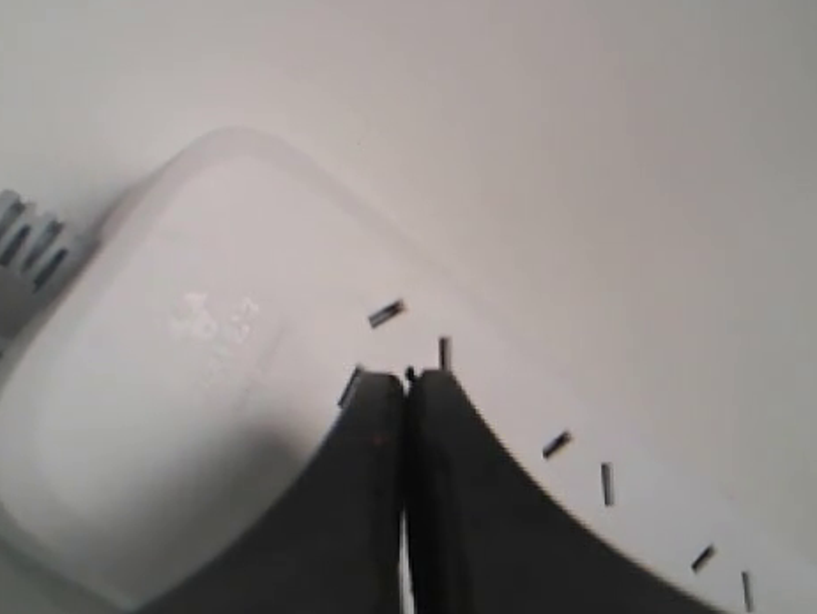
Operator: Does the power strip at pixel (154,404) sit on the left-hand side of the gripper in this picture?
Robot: Yes.
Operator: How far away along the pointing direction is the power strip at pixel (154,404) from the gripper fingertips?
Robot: 0.2 inches.
